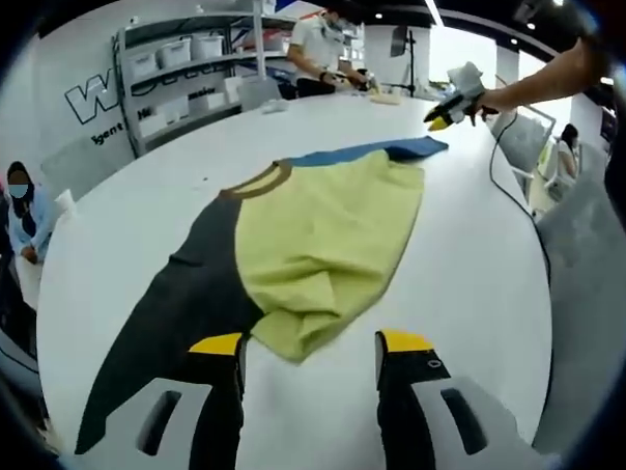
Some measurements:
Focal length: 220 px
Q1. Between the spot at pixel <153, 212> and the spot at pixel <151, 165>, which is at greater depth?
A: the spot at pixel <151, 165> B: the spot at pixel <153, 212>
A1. A

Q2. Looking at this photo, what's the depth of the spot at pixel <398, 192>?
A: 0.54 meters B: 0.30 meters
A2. B

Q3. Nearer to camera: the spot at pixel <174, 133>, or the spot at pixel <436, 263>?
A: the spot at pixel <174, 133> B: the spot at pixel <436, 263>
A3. B

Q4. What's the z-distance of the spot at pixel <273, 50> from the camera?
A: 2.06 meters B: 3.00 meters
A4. A

